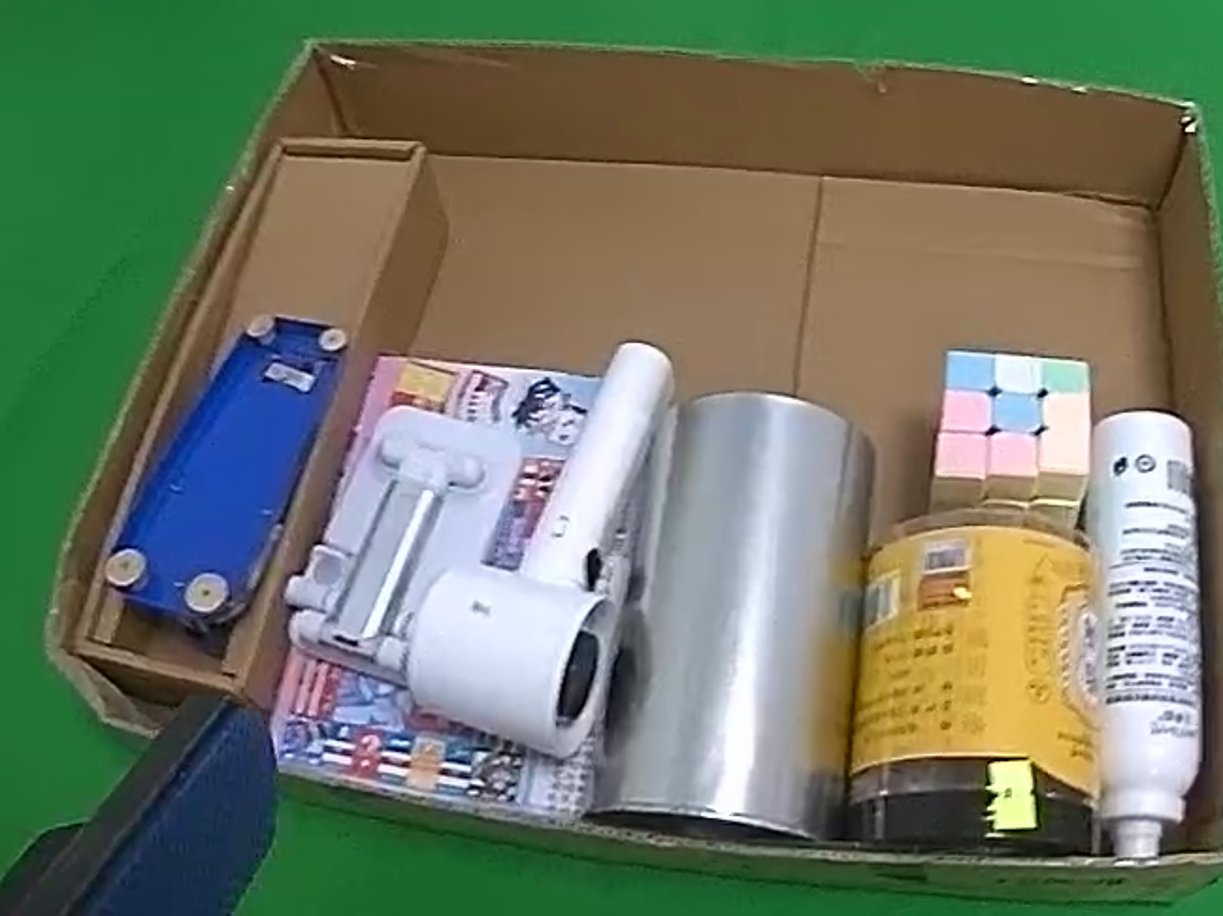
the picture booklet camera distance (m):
0.497
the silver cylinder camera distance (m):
0.402
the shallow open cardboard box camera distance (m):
0.588
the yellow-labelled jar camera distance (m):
0.384
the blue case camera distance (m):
0.452
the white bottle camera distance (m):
0.437
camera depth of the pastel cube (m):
0.472
